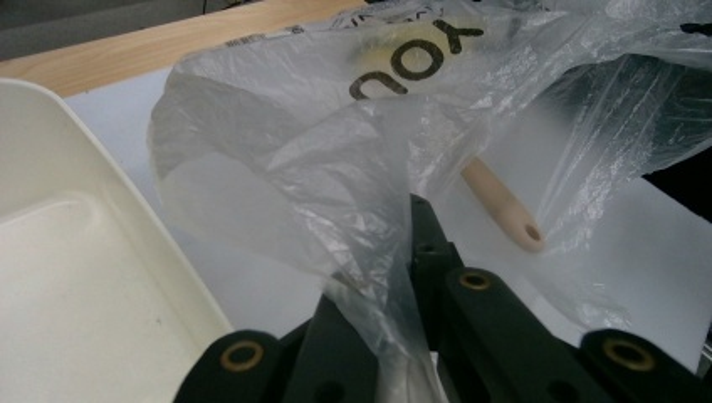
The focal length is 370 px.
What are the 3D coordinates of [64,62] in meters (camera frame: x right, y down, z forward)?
(-0.283, -0.135, 0.350)

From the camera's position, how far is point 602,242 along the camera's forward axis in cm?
33.4

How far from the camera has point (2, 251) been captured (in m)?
0.22

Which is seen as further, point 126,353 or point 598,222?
point 598,222

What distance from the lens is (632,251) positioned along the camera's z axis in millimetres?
336

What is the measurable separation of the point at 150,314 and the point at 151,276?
0.03 meters

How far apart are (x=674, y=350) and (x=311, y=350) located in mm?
352

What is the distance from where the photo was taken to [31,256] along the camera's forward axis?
225 mm

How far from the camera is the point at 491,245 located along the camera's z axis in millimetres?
311

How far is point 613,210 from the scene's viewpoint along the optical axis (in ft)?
1.19

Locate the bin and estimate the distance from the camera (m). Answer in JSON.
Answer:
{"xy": [74, 284], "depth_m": 0.221}

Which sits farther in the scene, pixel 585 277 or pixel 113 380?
pixel 585 277

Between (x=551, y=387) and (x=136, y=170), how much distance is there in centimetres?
30.5

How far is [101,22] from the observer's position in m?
1.25

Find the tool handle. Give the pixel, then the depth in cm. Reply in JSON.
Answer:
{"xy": [502, 209], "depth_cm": 31.9}

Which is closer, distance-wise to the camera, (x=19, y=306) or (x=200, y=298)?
(x=200, y=298)

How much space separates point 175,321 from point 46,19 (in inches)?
59.50

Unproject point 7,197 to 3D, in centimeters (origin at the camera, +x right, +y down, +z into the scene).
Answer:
(-21.8, -0.3, 22.6)

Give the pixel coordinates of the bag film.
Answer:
(336, 168)

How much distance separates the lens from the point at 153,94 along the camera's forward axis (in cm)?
32.3
